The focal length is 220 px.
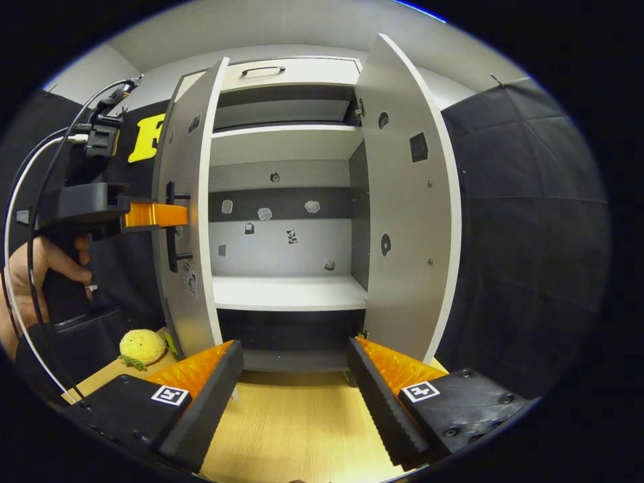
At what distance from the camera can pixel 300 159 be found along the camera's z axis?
0.69 metres

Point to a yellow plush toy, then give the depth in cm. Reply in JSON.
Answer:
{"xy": [142, 347], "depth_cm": 48.4}

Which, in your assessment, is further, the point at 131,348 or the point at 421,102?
the point at 131,348

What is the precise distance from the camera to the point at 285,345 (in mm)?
590

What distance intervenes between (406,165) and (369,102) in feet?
0.72

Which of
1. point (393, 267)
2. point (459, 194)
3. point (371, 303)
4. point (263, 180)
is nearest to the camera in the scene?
point (459, 194)

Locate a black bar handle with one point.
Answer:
(170,231)

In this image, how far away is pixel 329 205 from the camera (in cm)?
72.0

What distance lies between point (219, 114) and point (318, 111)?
332 mm

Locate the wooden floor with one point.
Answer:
[291,430]

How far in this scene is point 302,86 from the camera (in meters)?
0.42

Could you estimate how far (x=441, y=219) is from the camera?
0.664 feet

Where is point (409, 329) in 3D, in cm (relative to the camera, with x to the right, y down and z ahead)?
(12.5, 13.5, 25.8)

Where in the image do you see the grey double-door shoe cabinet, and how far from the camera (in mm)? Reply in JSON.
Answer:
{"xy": [284, 296], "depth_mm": 518}

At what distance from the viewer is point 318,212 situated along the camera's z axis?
2.368 ft

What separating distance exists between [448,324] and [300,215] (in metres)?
1.03

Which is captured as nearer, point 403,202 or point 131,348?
point 403,202

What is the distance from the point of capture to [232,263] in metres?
0.72

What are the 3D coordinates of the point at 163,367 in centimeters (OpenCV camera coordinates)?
(-55.5, 52.6, 49.1)

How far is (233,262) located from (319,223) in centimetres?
34.7

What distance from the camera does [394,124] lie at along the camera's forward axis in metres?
0.28
